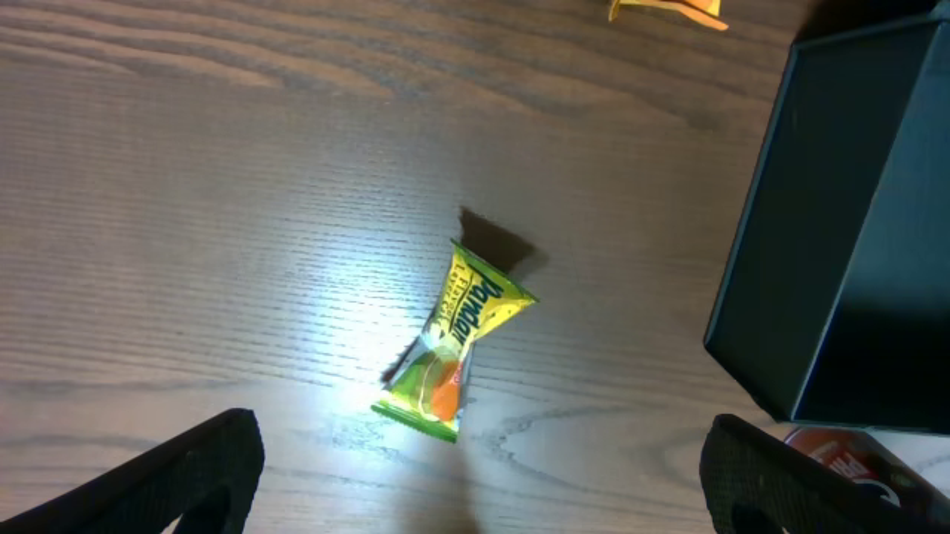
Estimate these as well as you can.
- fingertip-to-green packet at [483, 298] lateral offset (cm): right: 0.3
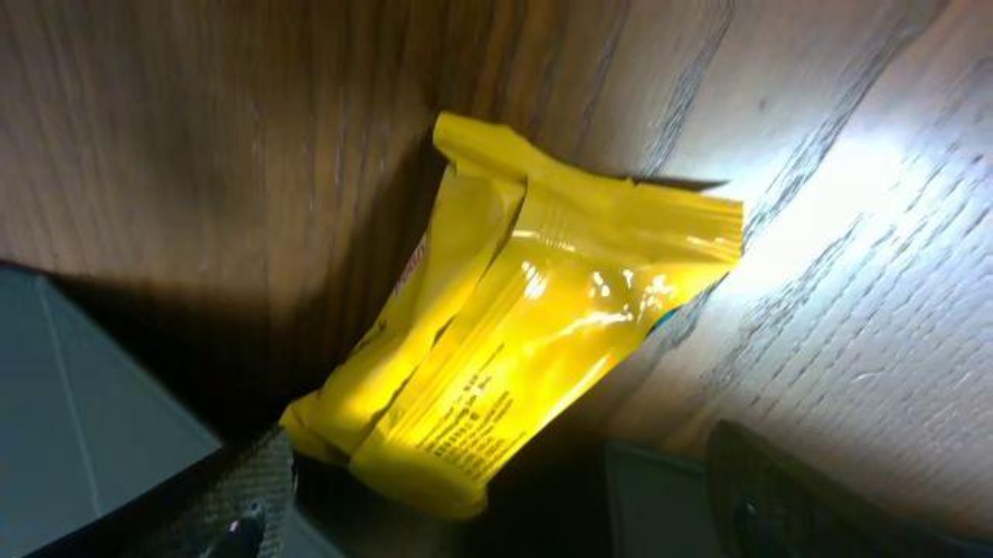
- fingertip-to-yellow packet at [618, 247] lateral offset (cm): right: 2.4
